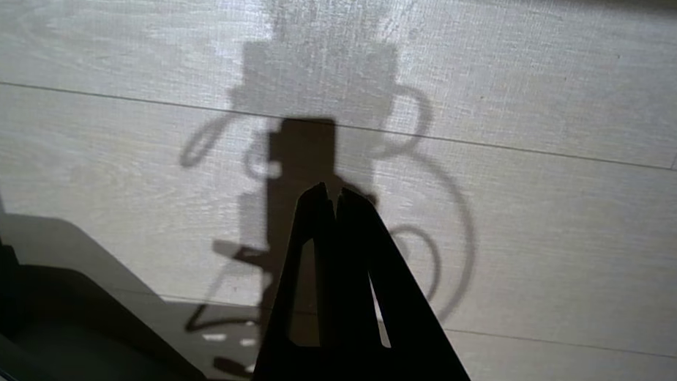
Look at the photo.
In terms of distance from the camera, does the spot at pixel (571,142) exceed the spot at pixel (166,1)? Yes.
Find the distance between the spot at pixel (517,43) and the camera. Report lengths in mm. 406mm.
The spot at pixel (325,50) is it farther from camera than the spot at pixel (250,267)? No.
